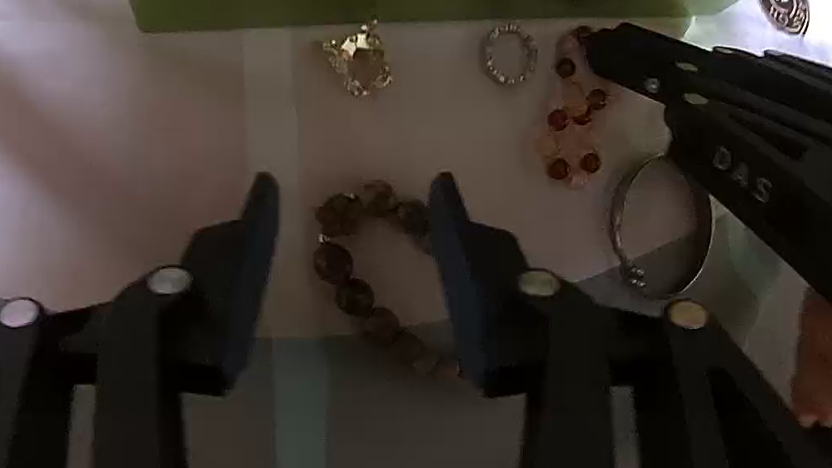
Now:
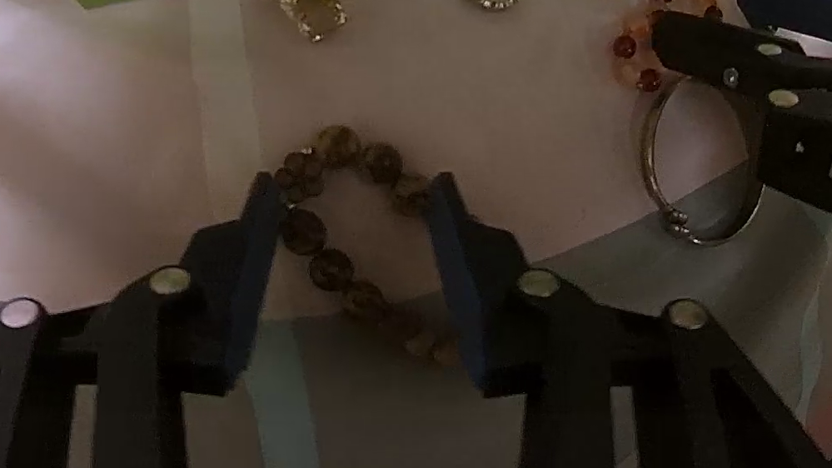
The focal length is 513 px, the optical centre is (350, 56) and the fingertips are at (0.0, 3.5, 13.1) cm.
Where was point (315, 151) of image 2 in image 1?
[358, 198]
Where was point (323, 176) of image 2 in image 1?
[361, 221]
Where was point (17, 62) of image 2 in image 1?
[64, 73]
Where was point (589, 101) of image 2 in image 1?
[575, 169]
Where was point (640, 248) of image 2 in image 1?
[605, 293]
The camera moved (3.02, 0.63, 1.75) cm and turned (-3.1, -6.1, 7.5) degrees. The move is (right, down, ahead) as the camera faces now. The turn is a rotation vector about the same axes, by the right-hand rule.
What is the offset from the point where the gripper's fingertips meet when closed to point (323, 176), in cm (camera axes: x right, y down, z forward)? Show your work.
Same point in image 1: (361, 221)
Lens distortion: small
Without the rotation = (361, 221) rotated by (3.1, 6.1, -7.5) degrees = (435, 186)
Shift in x = 435 - 323 = 112 px
Pixels from centre = 435 - 350 = 85 px
Depth = (focal length * move right - pixels from centre * move ahead) / shift = (513 * 3.02 - 85 * 1.75) / 112 = (1549.26 - 148.75) / 112 = 1400.51 / 112 = 12.5 cm
Right of the camera = (x - centre x) * depth / focal length = (323 - 350) * 12.5 / 513 = -0.7 cm
Down from the camera = (y - centre y) * depth / focal length = (176 - 56) * 12.5 / 513 = 2.9 cm
From the fingertips = (right, down, depth) - fingertips = (-0.7, 2.9, 12.5) - (0.0, 3.5, 13.1) = (-0.7, -0.6, -0.6) cm
Between the fingers? yes
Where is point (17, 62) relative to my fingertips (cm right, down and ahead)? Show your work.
Same point in image 1: (64, 73)
Lens distortion: too large to triangulate
Depth by eye: about 13.4 cm
Right of the camera: about -10.3 cm
Down from the camera: about 0.2 cm
From the fingertips = (right, down, depth) - fingertips = (-10.3, 0.2, 13.4) - (0.0, 3.5, 13.1) = (-10.3, -3.3, 0.3) cm
Between the fingers? no
